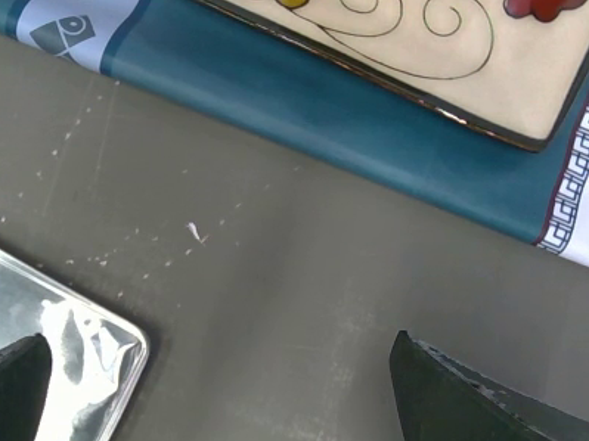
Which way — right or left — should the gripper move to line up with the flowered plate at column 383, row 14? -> right
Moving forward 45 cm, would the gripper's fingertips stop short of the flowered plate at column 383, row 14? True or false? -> false
